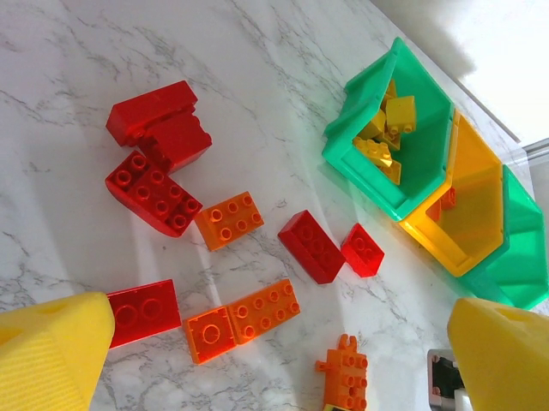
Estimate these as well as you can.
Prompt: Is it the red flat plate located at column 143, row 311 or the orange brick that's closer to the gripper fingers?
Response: the red flat plate

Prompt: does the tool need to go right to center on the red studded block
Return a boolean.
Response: false

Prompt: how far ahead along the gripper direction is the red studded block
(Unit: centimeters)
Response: 14.1 centimeters

